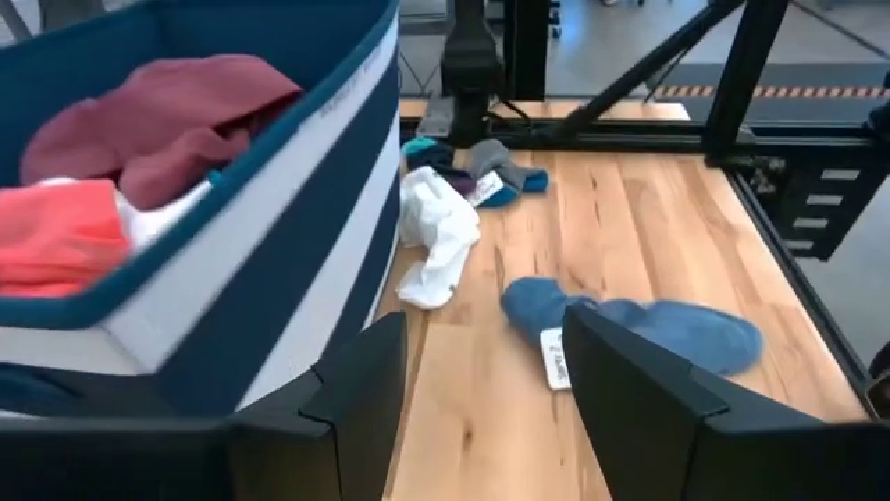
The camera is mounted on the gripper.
### In an image editor, if I drag the white tag @ (551, 336) horizontally until it overlaps the gripper, which direction, right or left, do I drag?
A. left
B. right
A

### Between saying the navy striped fabric bin @ (209, 322) is on the photo's right and saying it is on the photo's left, which is the mistake, the second or the first?
A. the second
B. the first
B

